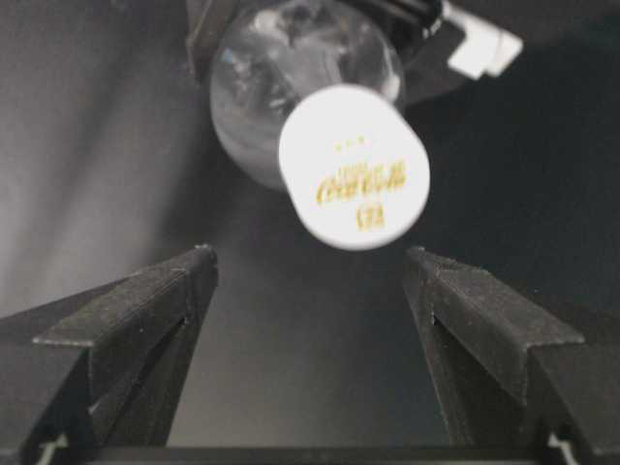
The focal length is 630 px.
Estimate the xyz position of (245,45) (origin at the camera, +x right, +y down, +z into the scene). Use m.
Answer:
(-0.021, -0.067, 0.213)

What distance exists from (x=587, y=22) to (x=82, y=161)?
0.28 metres

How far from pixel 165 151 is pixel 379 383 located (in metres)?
0.20

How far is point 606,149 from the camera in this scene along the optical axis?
14.63 inches

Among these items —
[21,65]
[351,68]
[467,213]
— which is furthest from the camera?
[467,213]

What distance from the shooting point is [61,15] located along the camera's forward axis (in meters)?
0.30

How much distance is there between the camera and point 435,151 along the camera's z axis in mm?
358

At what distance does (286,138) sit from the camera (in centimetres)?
15.6

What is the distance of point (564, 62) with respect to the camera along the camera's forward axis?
0.35 m

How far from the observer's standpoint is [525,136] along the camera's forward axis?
36.1cm

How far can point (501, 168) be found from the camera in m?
0.37

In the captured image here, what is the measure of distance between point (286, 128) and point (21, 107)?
214 millimetres

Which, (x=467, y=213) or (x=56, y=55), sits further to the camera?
(x=467, y=213)

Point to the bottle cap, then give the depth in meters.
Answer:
(354, 168), 0.144 meters

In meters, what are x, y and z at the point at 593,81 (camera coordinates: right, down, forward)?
(0.162, -0.090, 0.355)

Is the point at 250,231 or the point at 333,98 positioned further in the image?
the point at 250,231

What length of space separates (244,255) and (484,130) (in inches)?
6.08

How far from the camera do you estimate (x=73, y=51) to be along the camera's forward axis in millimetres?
310
